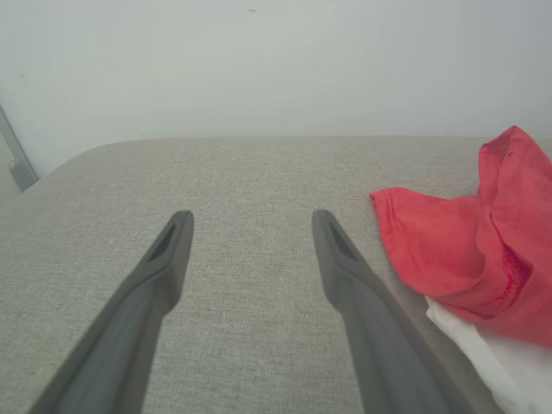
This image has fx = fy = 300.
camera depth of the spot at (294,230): 0.265 meters
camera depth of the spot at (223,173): 0.357 meters
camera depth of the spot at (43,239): 0.278 meters
